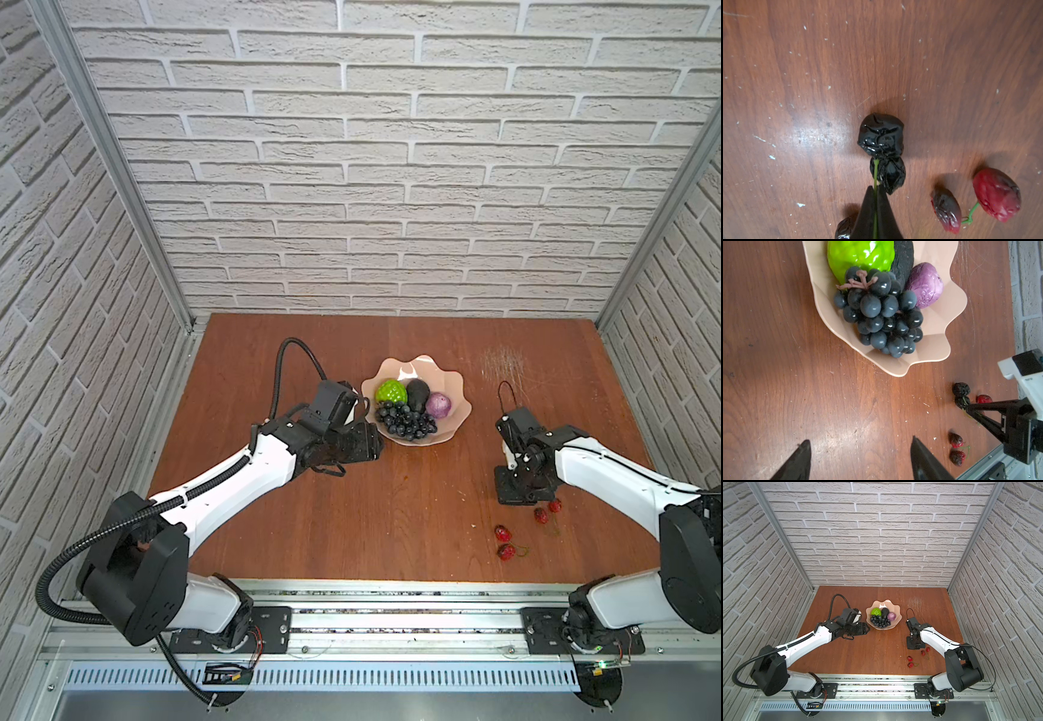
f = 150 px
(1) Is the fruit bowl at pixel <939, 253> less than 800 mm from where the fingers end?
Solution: yes
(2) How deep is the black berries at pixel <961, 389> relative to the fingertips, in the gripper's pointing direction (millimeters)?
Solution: 197
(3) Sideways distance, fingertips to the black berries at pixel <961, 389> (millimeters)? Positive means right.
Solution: 220
